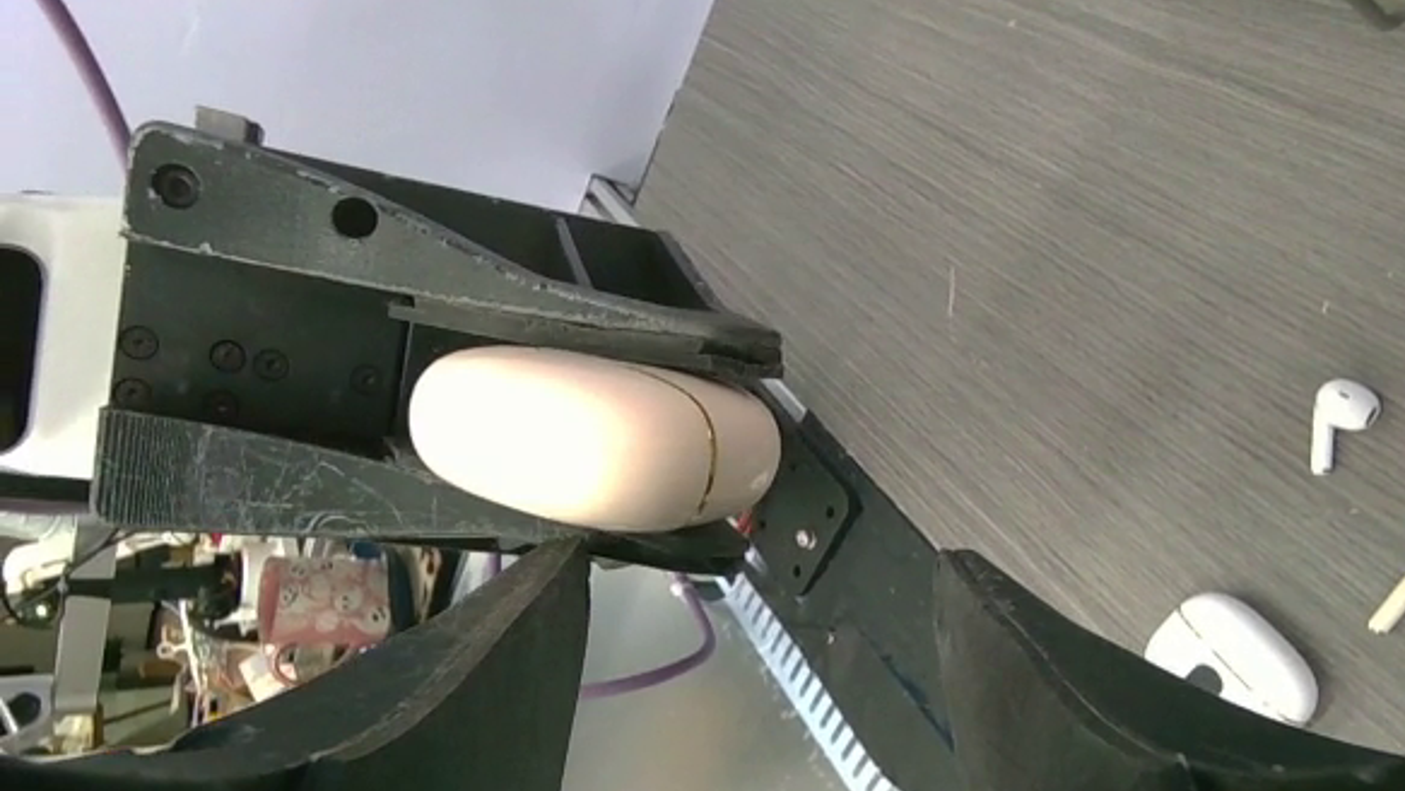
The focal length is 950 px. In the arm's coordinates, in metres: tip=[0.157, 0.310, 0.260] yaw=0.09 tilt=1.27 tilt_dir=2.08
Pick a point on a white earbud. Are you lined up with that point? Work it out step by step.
White earbud: pixel (1345, 406)
Going straight down, the gripper lands at: (757, 568)
Gap right in the picture ≈ 0.006 m
Gap up in the picture ≈ 0.063 m
Picture right, in the arm's axes = (cos(yaw), sin(yaw)) = (cos(0.09), sin(0.09)) = (0.996, 0.090)
Picture up, in the arm's axes = (-sin(yaw), cos(yaw)) = (-0.090, 0.996)
Move = gap right × picture right + gap up × picture up = 0.006 × (0.996, 0.090) + 0.063 × (-0.090, 0.996) = (0.000, 0.063) m
New position = tip + move = (0.157, 0.310) + (0.000, 0.063) = (0.157, 0.373) m
Distance to move = √(0.000² + 0.063²) = 0.063 m
Lined up (within 0.02 m)? 0.063 ≥ 0.02, so no
